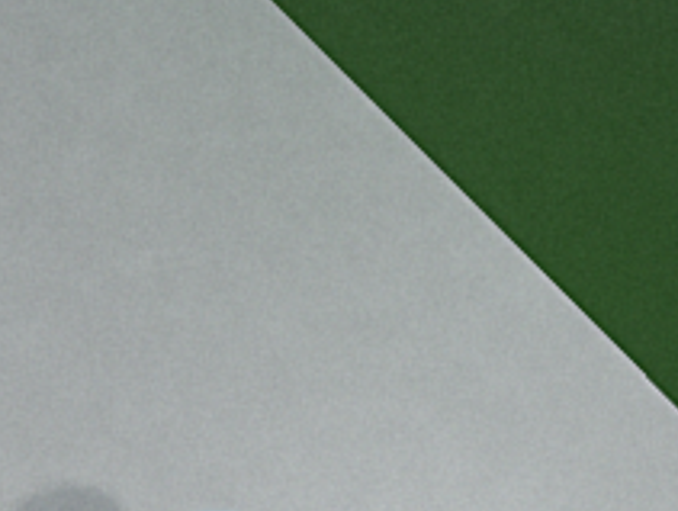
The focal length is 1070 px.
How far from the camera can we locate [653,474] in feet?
1.067

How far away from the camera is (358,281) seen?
1.211 ft

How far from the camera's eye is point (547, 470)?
317 millimetres

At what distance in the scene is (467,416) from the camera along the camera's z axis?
0.328 meters

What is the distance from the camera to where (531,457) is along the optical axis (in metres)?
0.320

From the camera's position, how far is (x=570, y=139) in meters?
2.451

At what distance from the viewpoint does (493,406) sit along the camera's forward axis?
334 mm
